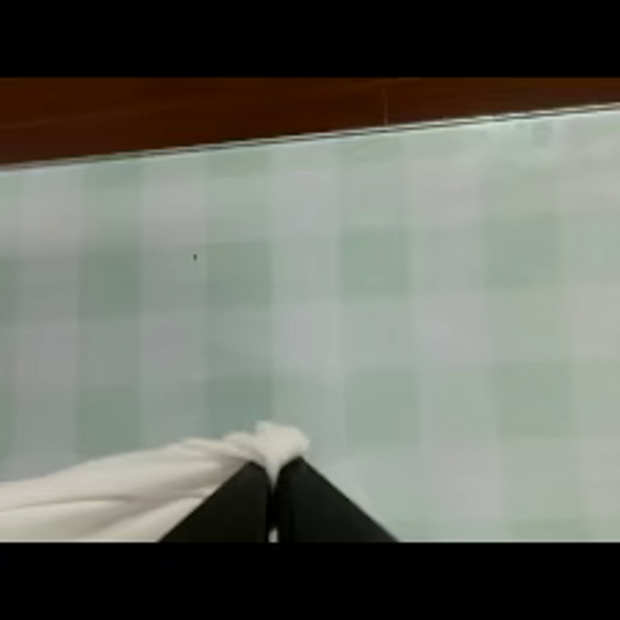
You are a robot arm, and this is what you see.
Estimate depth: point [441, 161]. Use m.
0.376m from the camera.
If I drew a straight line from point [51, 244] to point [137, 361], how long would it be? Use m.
Estimated: 0.097m.
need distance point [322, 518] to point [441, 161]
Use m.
Best guess: 0.290m.
